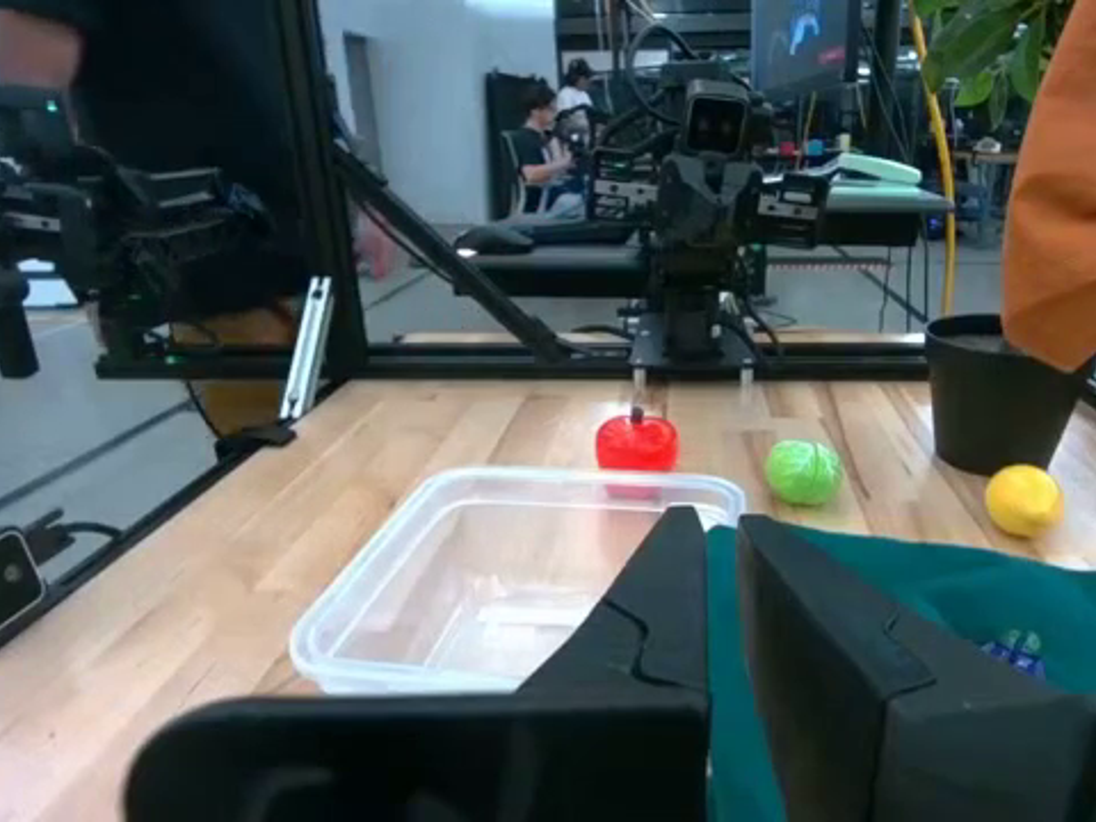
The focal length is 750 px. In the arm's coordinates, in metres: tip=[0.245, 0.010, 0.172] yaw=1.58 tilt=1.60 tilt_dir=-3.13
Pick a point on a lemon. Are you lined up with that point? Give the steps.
Lemon: pixel (1021, 494)
Spot straight below the gripper: below the image
Offset right in the image ≈ 0.224 m
Offset up in the image ≈ 0.317 m
Image right, in the arm's axes = (cos(yaw), sin(yaw)) = (cos(1.58), sin(1.58)) = (-0.009, 1.000)
Image up, in the arm's axes = (-sin(yaw), cos(yaw)) = (-1.000, -0.009)
Move = offset right × image right + offset up × image up = 0.224 × (-0.009, 1.000) + 0.317 × (-1.000, -0.009) = (-0.319, 0.221) m
New position = tip + move = (0.245, 0.010) + (-0.319, 0.221) = (-0.074, 0.231) m
Length of the move = √((-0.319)² + 0.221²) = 0.388 m
Lined up (within 0.02 m)? 0.388 ≥ 0.02, so no
